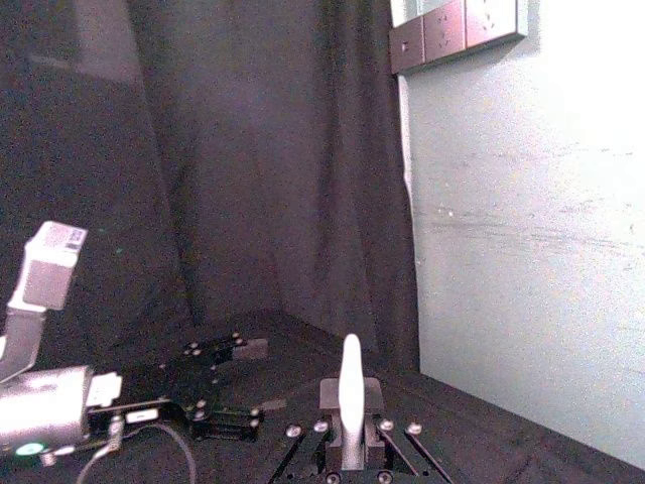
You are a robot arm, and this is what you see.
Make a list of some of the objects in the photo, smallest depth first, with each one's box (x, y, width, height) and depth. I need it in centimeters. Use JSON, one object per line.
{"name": "wall socket panel", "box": [466, 0, 62, 48], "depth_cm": 64.9}
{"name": "wall socket panel", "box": [423, 0, 43, 63], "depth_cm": 70.9}
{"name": "wall socket panel", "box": [389, 17, 37, 57], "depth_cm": 78.1}
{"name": "black curtain", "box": [129, 0, 289, 369], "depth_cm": 79.7}

